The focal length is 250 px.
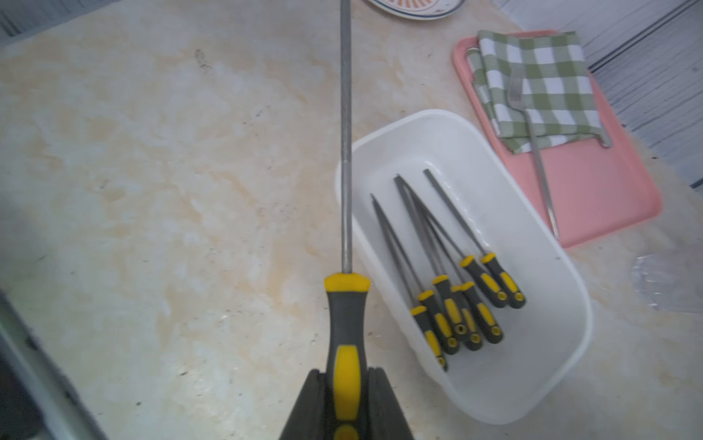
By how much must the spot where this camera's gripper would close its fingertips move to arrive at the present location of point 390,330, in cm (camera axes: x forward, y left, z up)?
(14.9, -4.2, -4.3)

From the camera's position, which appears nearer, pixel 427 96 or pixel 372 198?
pixel 372 198

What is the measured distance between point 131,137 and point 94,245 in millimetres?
108

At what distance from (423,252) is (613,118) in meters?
0.354

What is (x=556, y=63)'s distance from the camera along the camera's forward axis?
351 millimetres

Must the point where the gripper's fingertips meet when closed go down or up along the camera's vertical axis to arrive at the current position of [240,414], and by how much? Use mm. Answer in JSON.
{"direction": "down", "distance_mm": 95}

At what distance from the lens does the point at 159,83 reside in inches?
10.95

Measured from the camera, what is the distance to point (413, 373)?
0.778ft

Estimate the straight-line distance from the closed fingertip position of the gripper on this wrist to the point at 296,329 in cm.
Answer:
15.0

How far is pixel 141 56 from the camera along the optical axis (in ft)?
0.930

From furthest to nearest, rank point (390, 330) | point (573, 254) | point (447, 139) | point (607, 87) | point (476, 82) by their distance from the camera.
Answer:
point (607, 87) → point (476, 82) → point (573, 254) → point (447, 139) → point (390, 330)

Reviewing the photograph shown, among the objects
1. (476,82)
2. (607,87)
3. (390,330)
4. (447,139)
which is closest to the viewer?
(390,330)

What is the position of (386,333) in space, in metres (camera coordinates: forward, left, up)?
(0.243, -0.039, -0.096)

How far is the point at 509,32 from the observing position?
388 mm

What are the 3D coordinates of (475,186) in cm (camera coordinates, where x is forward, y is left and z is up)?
(28.4, -14.8, 4.5)

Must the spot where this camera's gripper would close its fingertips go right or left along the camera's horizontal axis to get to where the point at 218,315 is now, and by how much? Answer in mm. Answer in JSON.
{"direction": "left", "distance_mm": 119}

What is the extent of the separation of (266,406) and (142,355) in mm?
112

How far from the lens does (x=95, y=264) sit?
0.223 meters

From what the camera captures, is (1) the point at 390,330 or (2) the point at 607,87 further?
(2) the point at 607,87

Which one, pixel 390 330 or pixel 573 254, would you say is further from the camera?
pixel 573 254

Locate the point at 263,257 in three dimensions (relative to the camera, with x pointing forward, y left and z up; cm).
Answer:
(24.6, 8.4, -2.7)

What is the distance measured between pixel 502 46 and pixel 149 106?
46.0cm

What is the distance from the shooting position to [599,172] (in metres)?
0.333

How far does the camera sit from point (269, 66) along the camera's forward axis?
306mm

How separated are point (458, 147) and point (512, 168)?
9.9 centimetres

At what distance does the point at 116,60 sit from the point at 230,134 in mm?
151

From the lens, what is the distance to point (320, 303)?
24.2 cm
